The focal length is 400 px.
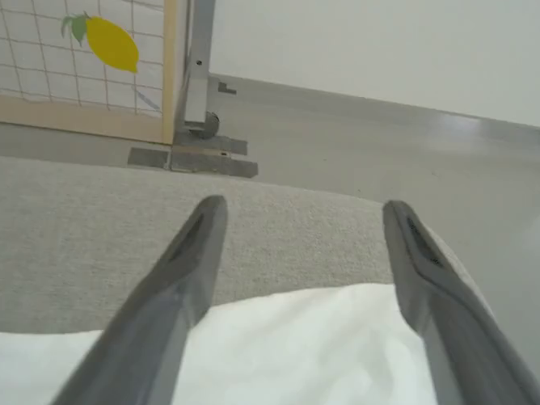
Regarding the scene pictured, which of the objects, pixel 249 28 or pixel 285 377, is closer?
pixel 285 377

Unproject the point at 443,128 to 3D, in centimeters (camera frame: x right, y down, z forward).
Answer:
(50.4, -21.3, 111.5)

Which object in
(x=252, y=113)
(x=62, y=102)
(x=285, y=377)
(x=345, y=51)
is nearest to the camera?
(x=285, y=377)

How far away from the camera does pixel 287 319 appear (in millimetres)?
213

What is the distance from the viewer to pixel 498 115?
1011 millimetres

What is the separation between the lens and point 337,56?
0.87 metres

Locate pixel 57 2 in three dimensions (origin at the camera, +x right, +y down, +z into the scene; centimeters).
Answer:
(-32.8, -30.8, 60.0)

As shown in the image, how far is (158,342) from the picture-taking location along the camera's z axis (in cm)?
6.7

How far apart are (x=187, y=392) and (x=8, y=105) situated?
76.0 cm

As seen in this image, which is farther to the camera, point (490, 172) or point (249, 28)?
point (490, 172)

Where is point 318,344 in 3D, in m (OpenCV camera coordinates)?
(0.025, 0.073, 0.208)

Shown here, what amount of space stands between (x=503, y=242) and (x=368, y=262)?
73.6cm

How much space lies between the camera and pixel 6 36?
2.090 feet

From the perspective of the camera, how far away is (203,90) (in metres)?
0.84

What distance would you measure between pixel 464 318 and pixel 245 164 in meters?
0.78

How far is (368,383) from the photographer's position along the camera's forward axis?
0.20m

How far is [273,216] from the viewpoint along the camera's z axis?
0.27 meters

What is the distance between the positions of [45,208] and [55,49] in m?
0.55

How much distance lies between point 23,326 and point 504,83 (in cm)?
108.5

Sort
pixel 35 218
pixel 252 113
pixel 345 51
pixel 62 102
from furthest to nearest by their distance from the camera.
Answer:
pixel 252 113, pixel 345 51, pixel 62 102, pixel 35 218

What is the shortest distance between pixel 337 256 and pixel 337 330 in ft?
0.17

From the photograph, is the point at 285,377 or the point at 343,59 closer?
the point at 285,377

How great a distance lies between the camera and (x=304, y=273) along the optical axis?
0.789ft
